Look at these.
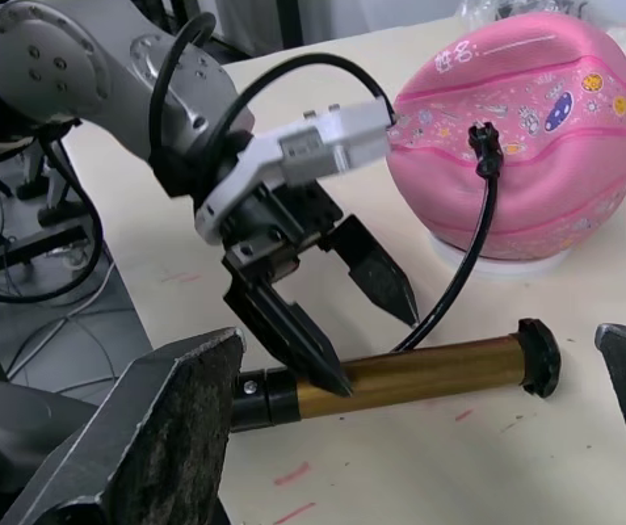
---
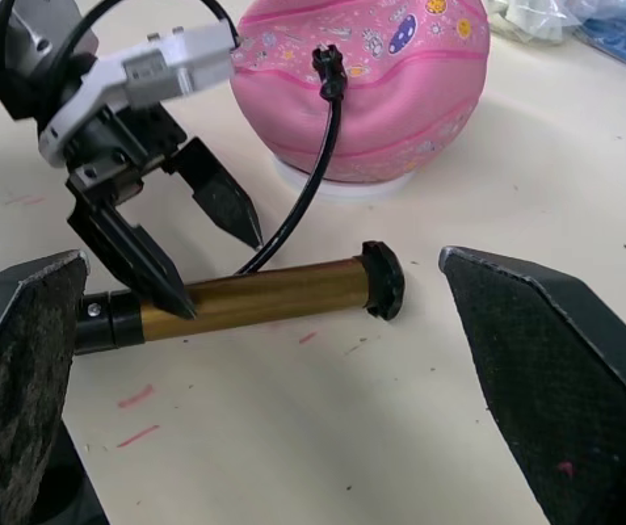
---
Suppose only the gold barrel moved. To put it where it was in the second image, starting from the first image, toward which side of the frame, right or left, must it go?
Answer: left
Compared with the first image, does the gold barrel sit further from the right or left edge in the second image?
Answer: right
